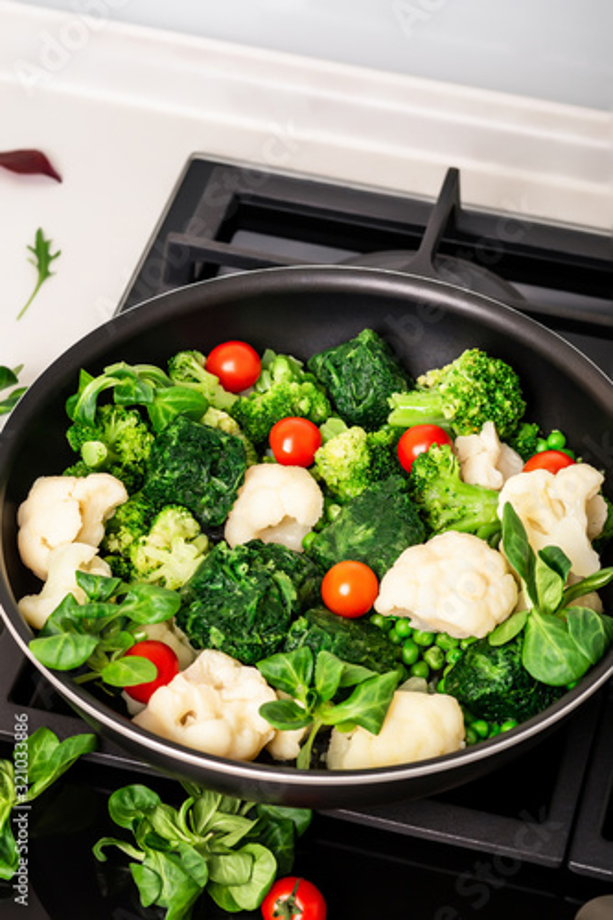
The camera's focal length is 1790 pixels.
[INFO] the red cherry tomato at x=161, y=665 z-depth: 493 mm.
